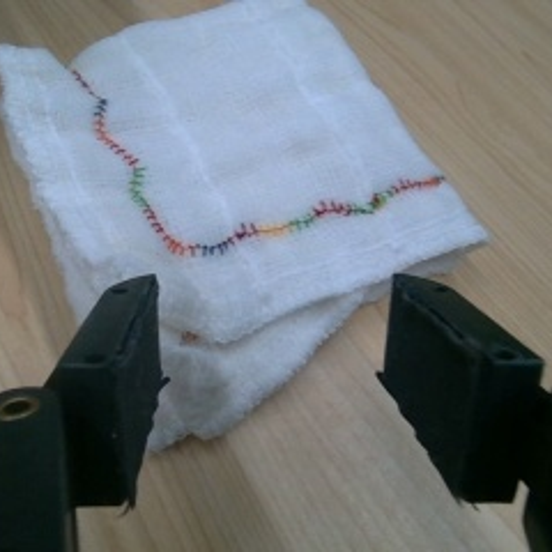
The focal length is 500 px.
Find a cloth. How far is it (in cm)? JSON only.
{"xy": [228, 182], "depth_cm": 16.3}
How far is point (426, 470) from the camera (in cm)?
15.0
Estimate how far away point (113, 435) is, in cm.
7.0
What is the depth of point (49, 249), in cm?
16.6
